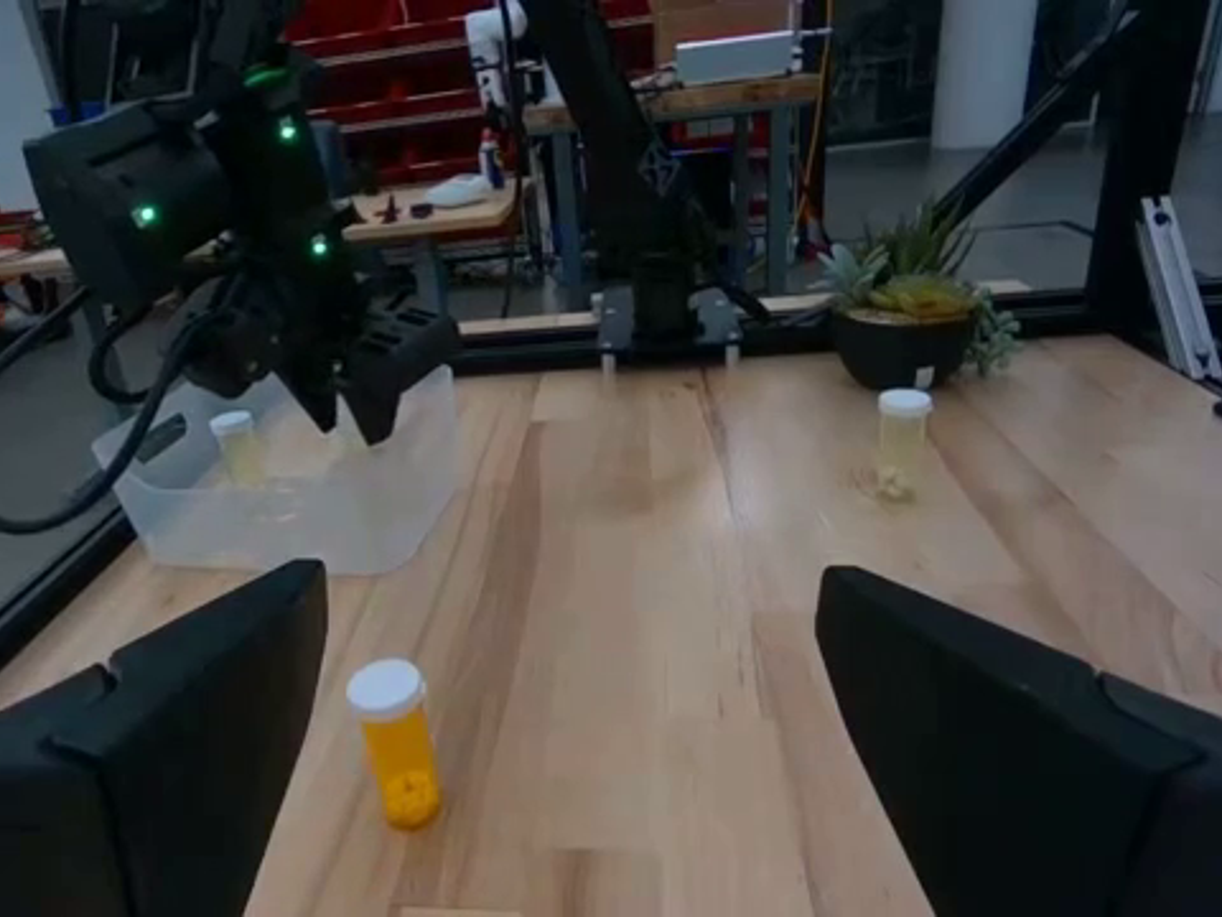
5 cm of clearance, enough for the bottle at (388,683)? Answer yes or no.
Yes.
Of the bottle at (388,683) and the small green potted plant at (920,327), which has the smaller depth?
bottle
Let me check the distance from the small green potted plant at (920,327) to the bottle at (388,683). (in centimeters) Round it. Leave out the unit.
48
